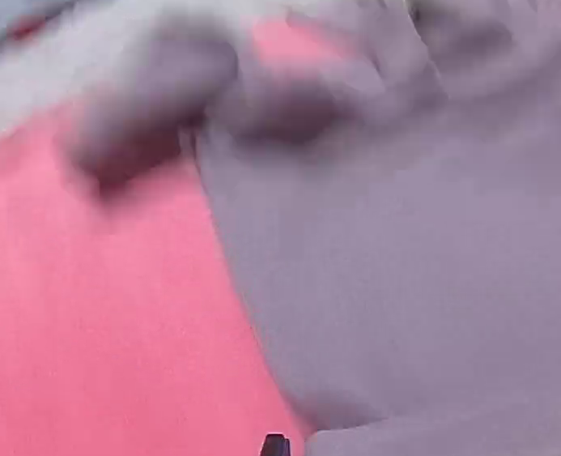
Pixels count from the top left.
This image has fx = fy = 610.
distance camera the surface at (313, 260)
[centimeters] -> 24.6
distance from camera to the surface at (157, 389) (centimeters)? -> 22.5
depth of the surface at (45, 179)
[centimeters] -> 42.6
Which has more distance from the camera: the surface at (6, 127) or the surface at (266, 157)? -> surface at (6, 127)
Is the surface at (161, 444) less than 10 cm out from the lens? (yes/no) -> No
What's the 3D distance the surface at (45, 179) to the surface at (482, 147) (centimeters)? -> 30.9
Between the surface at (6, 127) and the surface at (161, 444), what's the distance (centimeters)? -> 48.3
